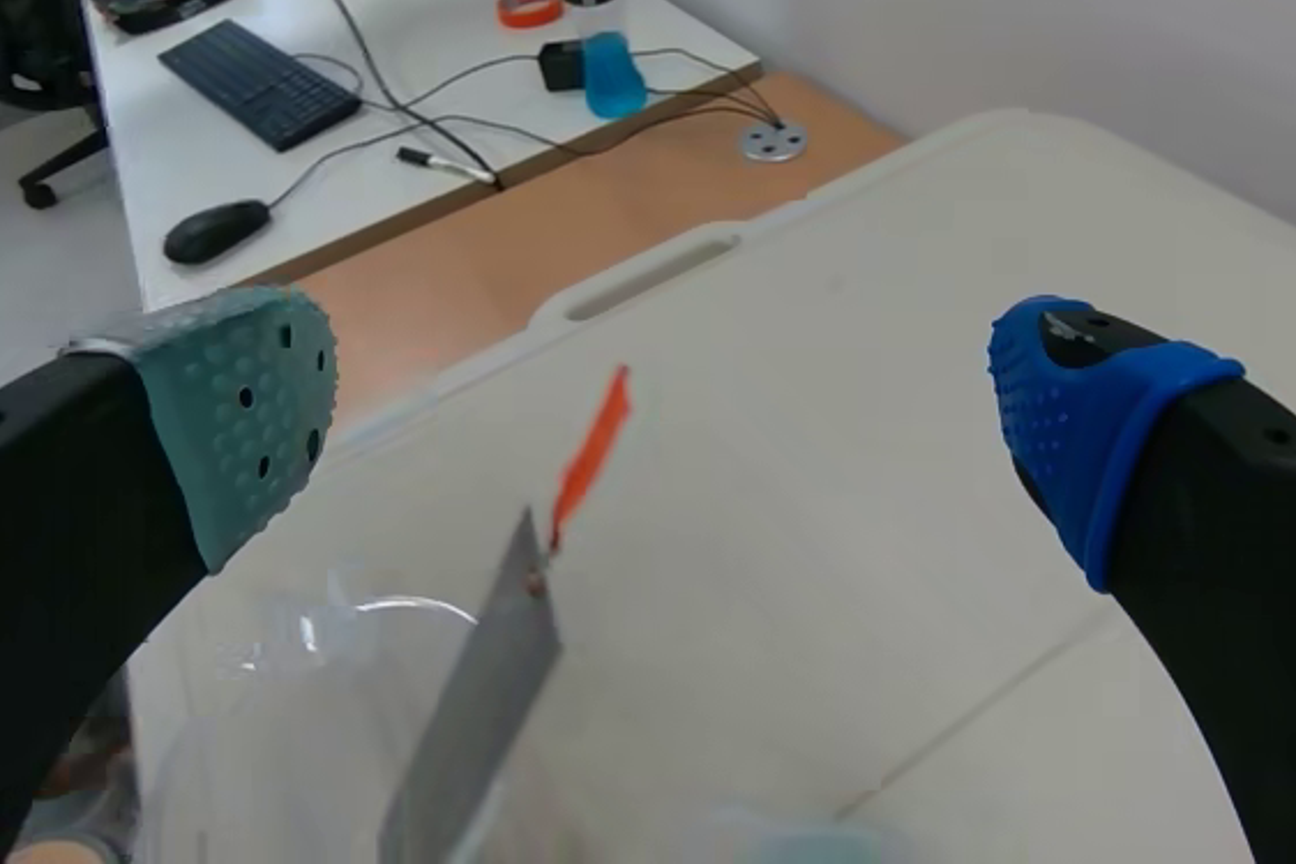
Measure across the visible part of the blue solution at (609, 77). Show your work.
Actual span ~ 8.8 cm
Opposite edges: (592, 38), (626, 114)
Apparent span = sqrt((626 - 592)**2 + (114 - 38)**2) = 83 px
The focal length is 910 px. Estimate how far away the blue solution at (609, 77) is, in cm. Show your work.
Distance from the camera = focal length * actual span / apparent span = 910 * 8.8 / 83 = 96.5 cm
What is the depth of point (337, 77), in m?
1.15
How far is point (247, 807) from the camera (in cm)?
30.3
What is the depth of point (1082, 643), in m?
0.31
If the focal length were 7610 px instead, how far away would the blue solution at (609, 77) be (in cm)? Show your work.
Distance from the camera = focal length * actual span / apparent span = 7610 * 8.8 / 83 = 806.8 cm
